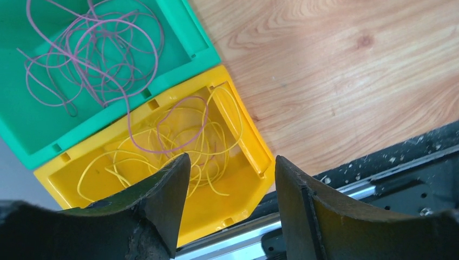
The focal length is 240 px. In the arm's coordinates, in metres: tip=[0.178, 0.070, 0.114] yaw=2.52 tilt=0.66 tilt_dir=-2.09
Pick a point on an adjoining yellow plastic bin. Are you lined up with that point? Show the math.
Adjoining yellow plastic bin: pixel (214, 210)
Spot straight below the gripper: (237, 134)
Offset right in the picture ≈ -0.020 m
Offset up in the picture ≈ -0.073 m
Picture right, in the arm's axes = (cos(yaw), sin(yaw)) = (cos(2.52), sin(2.52)) = (-0.813, 0.582)
Picture up, in the arm's axes = (-sin(yaw), cos(yaw)) = (-0.582, -0.813)
Move = offset right × picture right + offset up × picture up = -0.020 × (-0.813, 0.582) + (-0.073) × (-0.582, -0.813) = (0.059, 0.048) m
Goal = tip + move = (0.178, 0.070) + (0.059, 0.048) = (0.237, 0.118) m
Length of the move = √(0.059² + 0.048²) = 0.076 m
Lined up (within 0.02 m)? 0.076 ≥ 0.02, so no
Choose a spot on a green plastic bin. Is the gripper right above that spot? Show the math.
Green plastic bin: pixel (40, 131)
Spot straight below the gripper: (237, 134)
Offset right in the picture ≈ -0.175 m
Offset up in the picture ≈ 0.002 m
Picture right, in the arm's axes = (cos(yaw), sin(yaw)) = (cos(2.52), sin(2.52)) = (-0.813, 0.582)
Picture up, in the arm's axes = (-sin(yaw), cos(yaw)) = (-0.582, -0.813)
Move = offset right × picture right + offset up × picture up = -0.175 × (-0.813, 0.582) + 0.002 × (-0.582, -0.813) = (0.141, -0.103) m
Goal = tip + move = (0.178, 0.070) + (0.141, -0.103) = (0.319, -0.033) m
Length of the move = √(0.141² + (-0.103)²) = 0.175 m
Lined up (within 0.02 m)? 0.175 ≥ 0.02, so no
